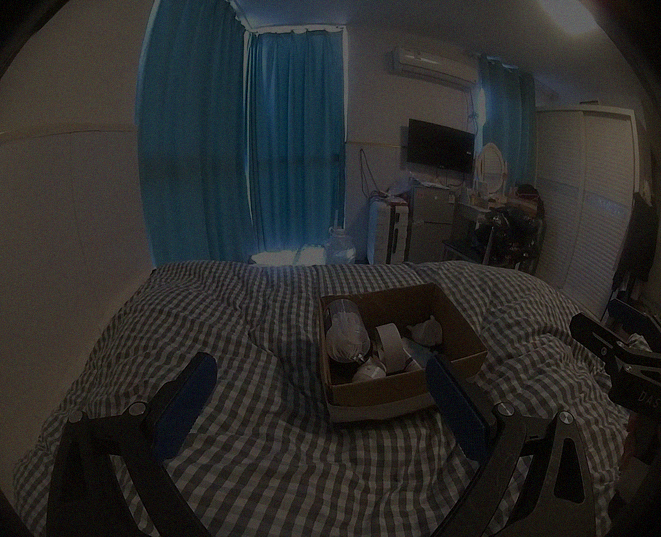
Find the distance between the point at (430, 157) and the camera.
206.1 centimeters
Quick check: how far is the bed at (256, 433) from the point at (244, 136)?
241.9 centimeters
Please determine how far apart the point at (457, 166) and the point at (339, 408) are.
259.5 centimeters
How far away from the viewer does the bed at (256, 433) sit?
25.8 centimeters
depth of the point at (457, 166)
207.8 centimeters
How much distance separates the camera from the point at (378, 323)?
46.0 centimeters
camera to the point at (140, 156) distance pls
74.5 centimeters
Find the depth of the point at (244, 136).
201.1 centimeters
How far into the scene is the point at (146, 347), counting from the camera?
33.2 centimeters
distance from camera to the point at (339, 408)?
29.0 centimeters
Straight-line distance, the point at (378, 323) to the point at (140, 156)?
106.4 centimeters
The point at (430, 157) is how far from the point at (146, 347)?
254.9 centimeters
